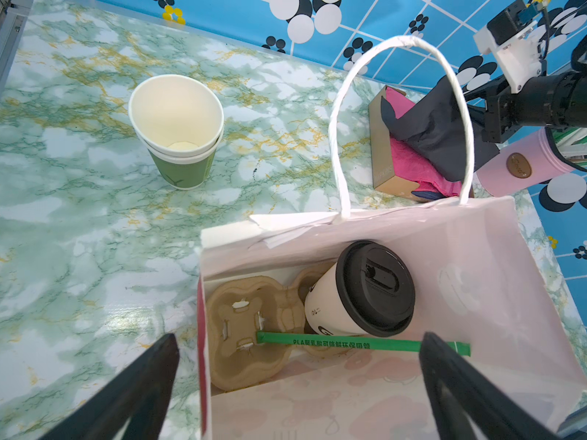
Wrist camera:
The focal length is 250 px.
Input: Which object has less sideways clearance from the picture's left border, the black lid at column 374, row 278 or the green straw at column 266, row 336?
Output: The green straw
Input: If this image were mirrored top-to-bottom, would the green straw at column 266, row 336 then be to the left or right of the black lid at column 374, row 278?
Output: Left
